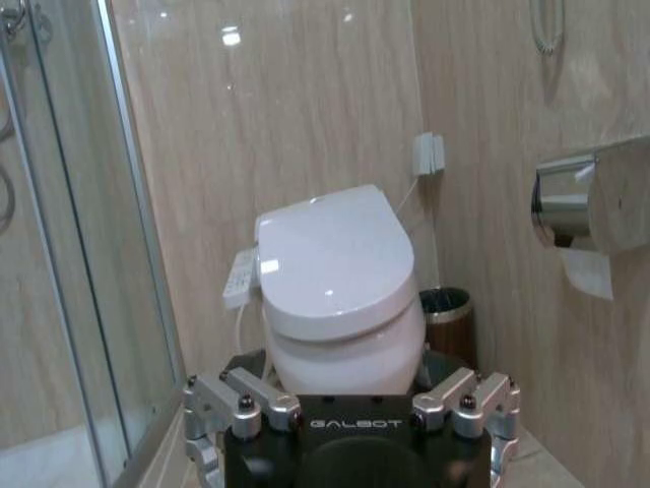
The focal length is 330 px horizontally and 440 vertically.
Please report the distance between the lens and the spot at (245, 25). Roughly is fine. Reply in plain English.

Depth: 118 cm.

Determine whether the spot at (512, 342) is positioned farther from the camera than the toilet at (336, 296). Answer yes or no.

yes

Is the spot at (229, 342) nearer the camera than the spot at (261, 231), or is it the reverse? Reply in plain English.

Going with the spot at (261, 231).

Tell me how far into the scene the spot at (386, 249) sits, measured from the camera. Roughly is fine. Reply in plain English.

73 cm or so.

Tell me how far into the scene the spot at (629, 56) sits, measured from the camera. Roughly is fine. Reply in plain English.

53 cm.

Determine the distance from the spot at (386, 249) to the toilet at (336, 296). Roughly is fine. Reply in plain English.

17 cm

What's the distance from my viewpoint to the spot at (428, 255)? Roughly is fine. Reply in plain English.

132 cm, roughly.

Estimate, in the real 3D scene, the distance from the spot at (629, 56) to the spot at (229, 342). Roughly is fine. Reply in plain English.

My estimate is 122 cm.

